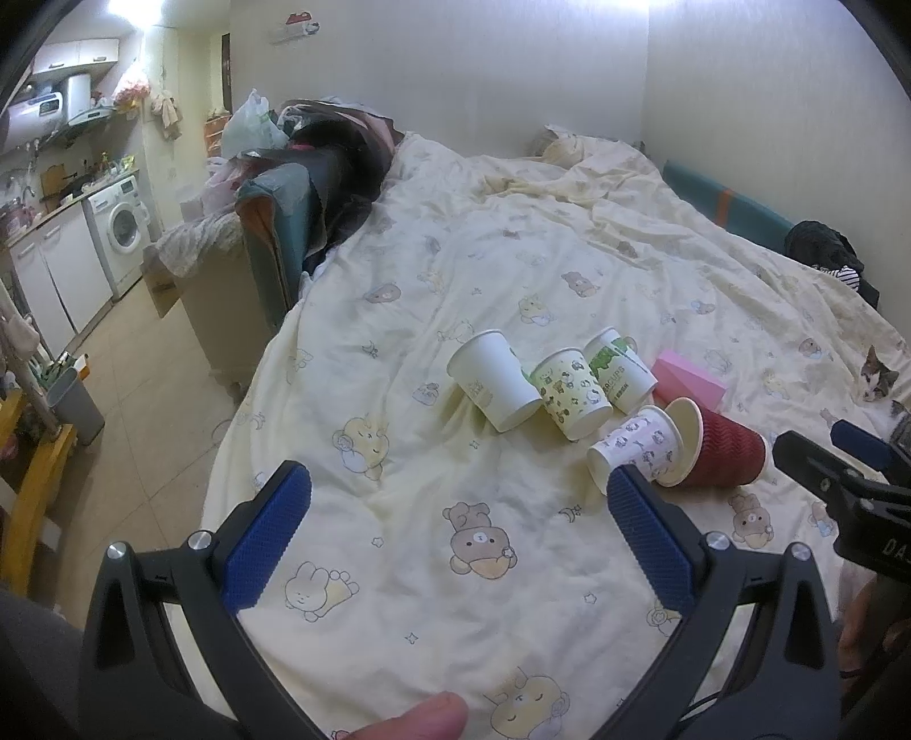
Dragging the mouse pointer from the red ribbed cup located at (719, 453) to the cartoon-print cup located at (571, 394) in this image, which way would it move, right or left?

Left.

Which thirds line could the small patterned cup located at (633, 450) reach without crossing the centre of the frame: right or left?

Right.

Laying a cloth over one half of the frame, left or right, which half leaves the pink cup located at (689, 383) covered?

Right.

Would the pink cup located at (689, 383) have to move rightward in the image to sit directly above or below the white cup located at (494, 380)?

No.

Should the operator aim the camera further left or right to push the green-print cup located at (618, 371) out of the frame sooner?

Left.

